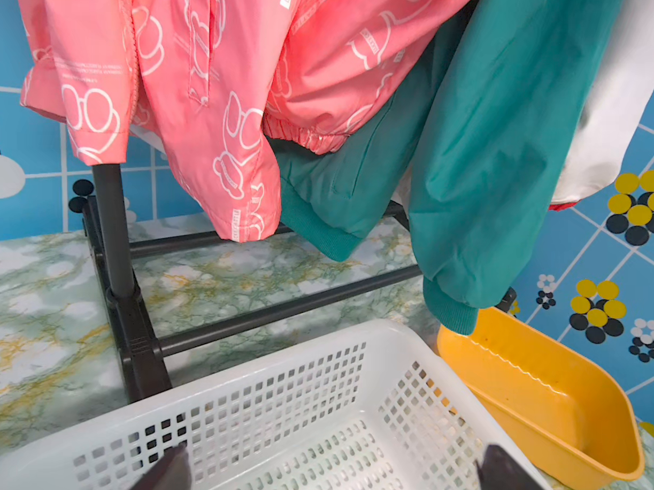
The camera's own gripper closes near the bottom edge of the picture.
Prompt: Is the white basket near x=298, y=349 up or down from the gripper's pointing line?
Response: Down

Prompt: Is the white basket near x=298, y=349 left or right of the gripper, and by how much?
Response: Left: 2.6 centimetres

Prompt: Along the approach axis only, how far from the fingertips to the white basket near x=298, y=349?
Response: 19.2 centimetres

